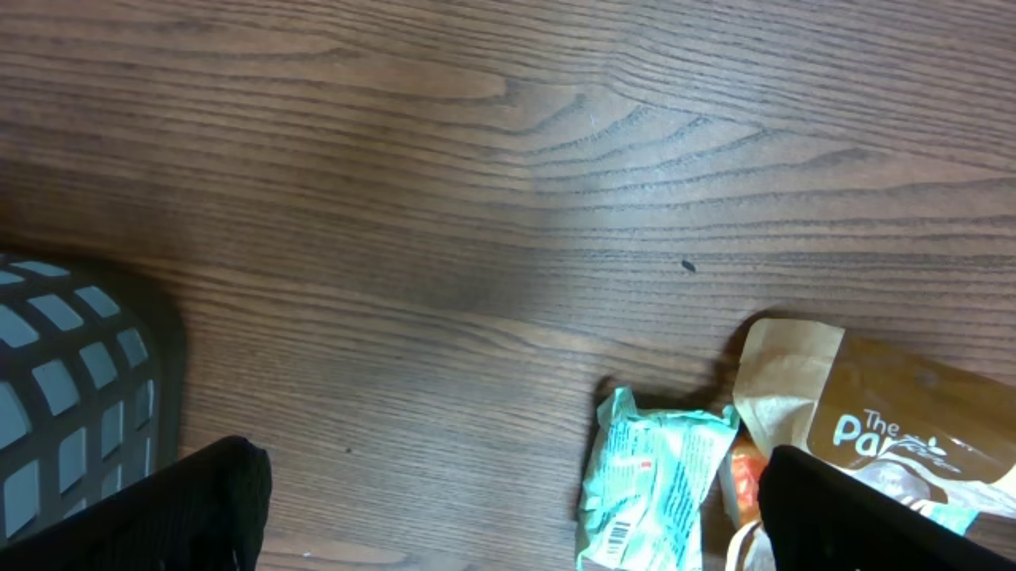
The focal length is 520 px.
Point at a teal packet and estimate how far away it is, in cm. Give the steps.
Position in the image: (661, 449)
Edges: (586, 475), (705, 497)
Size in the image = sqrt((705 - 586)**2 + (497 - 475)**2) = 121 px
True size ~ 6.3 cm
Depth = focal length * true size / size in the image = 520 * 6.3 / 121 = 27.1 cm
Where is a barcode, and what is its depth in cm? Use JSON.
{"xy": [619, 533], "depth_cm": 28.6}
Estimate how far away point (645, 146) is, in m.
0.261
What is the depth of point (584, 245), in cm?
27.3
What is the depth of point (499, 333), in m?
0.285
